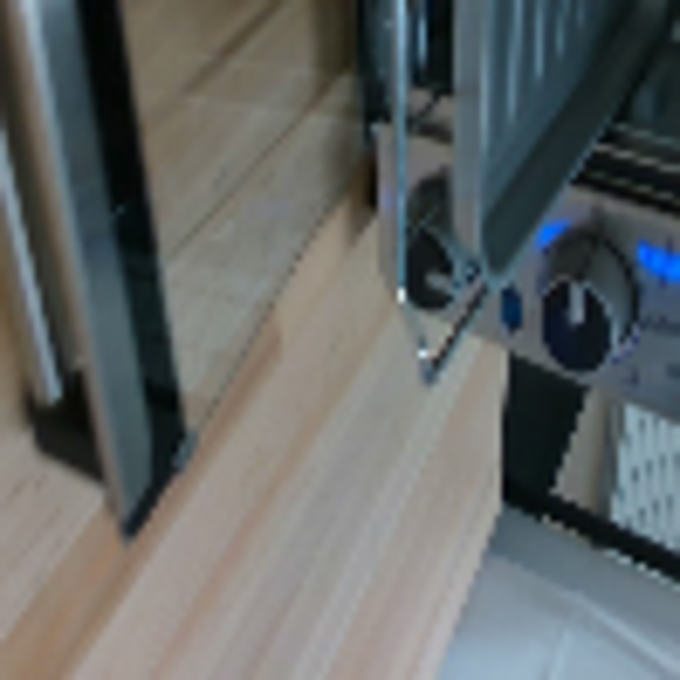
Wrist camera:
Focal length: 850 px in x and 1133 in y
1. What's the range from the camera to the point at (429, 17)?
[A] 77.8 cm
[B] 36.3 cm
[C] 16.9 cm
[B]
2. What's the range from the camera to the point at (470, 188)?
[A] 38.7 cm
[B] 23.9 cm
[B]
3. What's the range from the camera to the point at (353, 24)?
[A] 20.8 cm
[B] 36.2 cm
[B]
